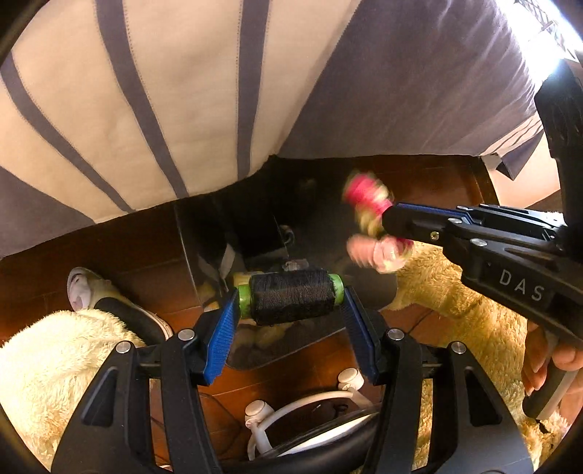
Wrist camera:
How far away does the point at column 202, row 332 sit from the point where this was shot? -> about 75 millimeters
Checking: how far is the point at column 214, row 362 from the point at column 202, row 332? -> about 13 millimeters
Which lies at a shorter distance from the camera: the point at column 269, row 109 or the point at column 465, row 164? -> the point at column 269, row 109
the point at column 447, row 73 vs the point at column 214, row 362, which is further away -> the point at column 447, row 73
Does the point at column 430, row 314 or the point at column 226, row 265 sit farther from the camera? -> the point at column 430, row 314
